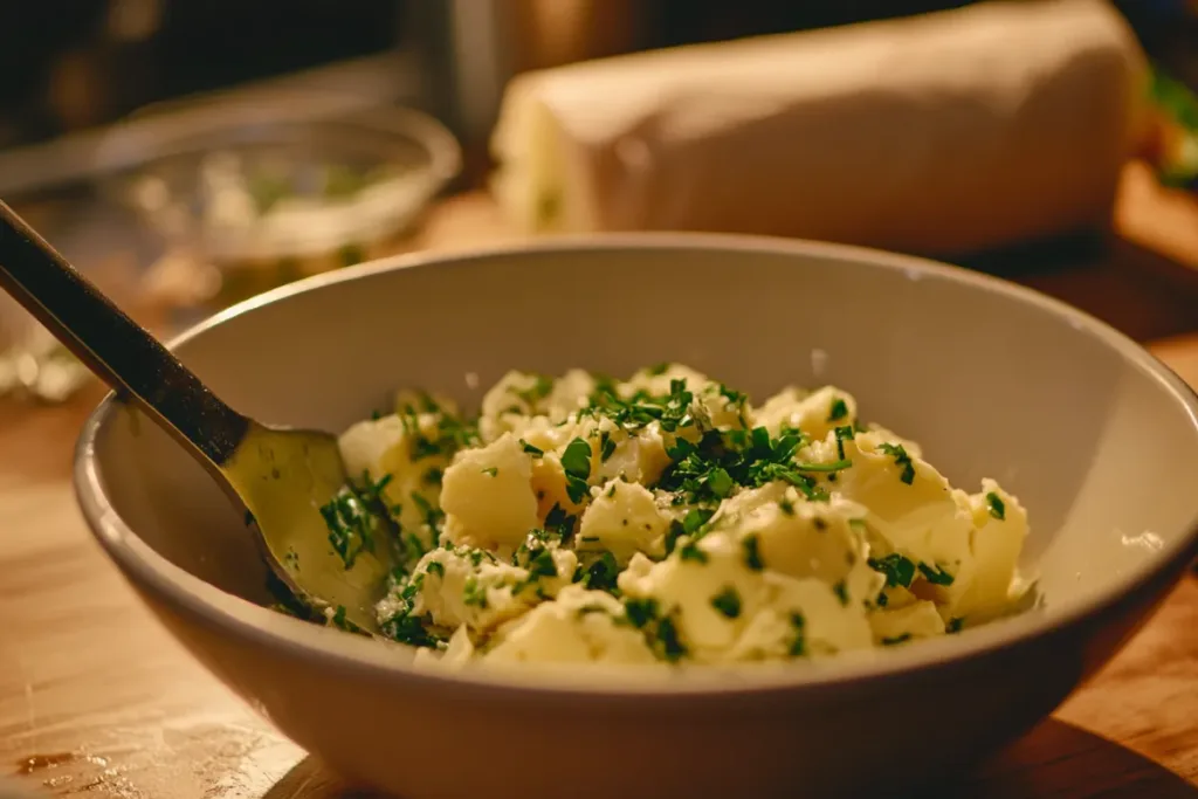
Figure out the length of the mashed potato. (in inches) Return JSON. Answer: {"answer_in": 4.6}
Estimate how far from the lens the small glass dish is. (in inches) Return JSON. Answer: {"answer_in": 22.7}
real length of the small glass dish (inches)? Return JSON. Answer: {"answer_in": 4.4}
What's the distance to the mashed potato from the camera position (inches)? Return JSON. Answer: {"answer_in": 12.1}
